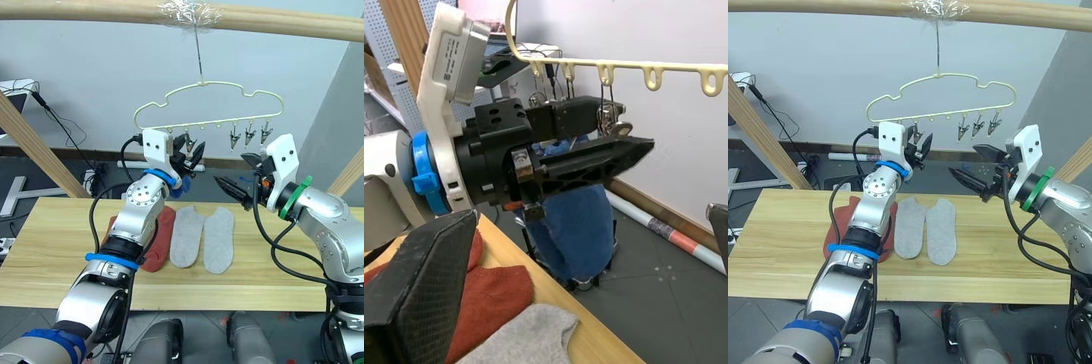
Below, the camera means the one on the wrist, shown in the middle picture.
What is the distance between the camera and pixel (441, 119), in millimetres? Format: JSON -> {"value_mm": 175}
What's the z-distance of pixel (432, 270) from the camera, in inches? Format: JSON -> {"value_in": 2.9}
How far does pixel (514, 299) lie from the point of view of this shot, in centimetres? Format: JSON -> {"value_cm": 37.2}
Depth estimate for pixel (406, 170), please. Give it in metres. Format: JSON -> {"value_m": 0.186}
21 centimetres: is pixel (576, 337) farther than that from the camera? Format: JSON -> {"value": true}
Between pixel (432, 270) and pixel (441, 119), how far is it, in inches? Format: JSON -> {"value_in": 4.6}
